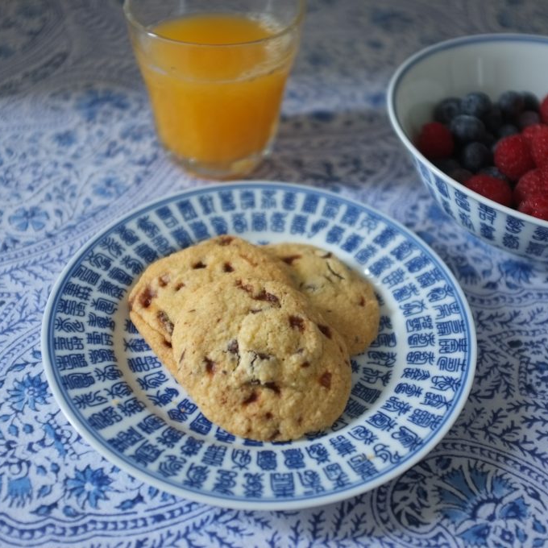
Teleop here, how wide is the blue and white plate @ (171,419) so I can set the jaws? About 18.2 cm.
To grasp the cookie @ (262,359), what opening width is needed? About 7.5 cm.
